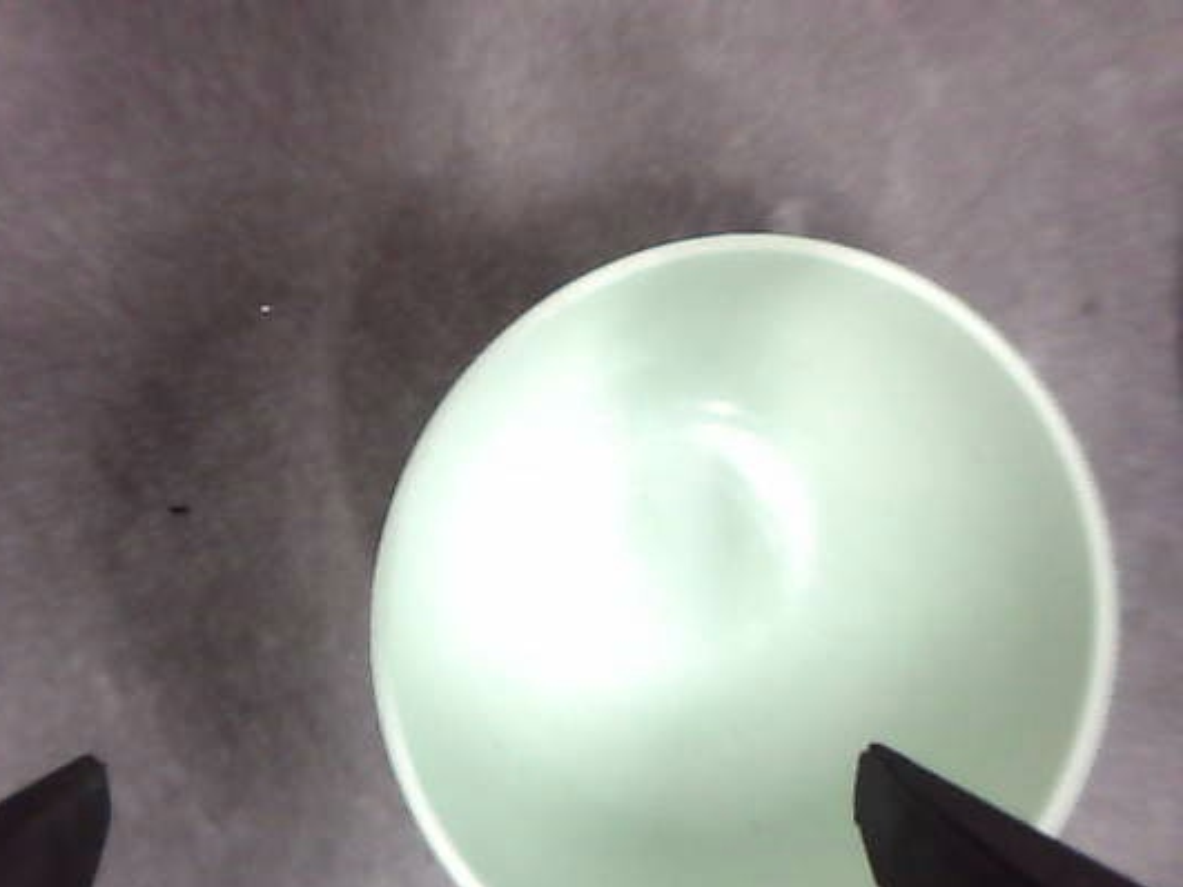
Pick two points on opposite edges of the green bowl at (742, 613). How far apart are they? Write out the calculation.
Physical size ≈ 13.9 cm
Opposite edges: (459, 886), (1019, 357)
Size in the image = √((1019 - 459)² + (886 - 357)²) = 770 px
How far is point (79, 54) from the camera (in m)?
0.21
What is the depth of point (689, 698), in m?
0.23
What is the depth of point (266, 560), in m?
0.22
